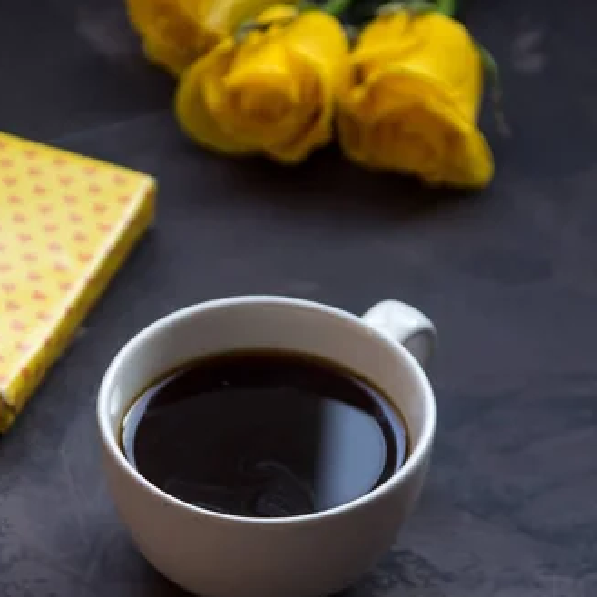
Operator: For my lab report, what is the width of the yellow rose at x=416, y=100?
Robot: Best guess: 5.1 centimeters.
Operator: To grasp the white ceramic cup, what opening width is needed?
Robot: 9.0 centimeters or so.
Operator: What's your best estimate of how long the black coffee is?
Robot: About 7.7 centimeters.
